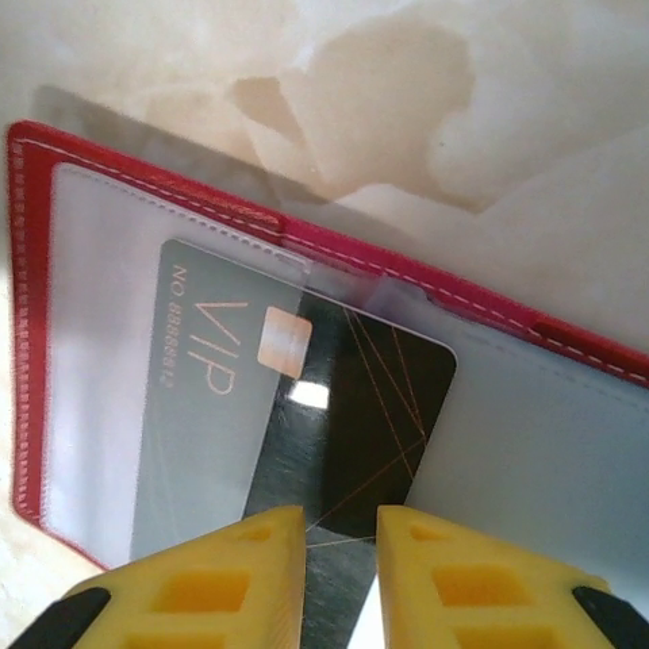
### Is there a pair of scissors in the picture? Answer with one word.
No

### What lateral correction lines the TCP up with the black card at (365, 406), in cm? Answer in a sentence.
Centering the tool tip on the black card at (365, 406) calls for a sideways translation of 0.4cm to the right.

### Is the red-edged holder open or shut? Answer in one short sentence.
The red-edged holder is lying open.

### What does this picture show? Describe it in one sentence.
Yellow gripper fingers are positioned over a dark VIP card that is partly tucked into a clear pocket of an open red-edged holder on a cream and tan marbled surface.

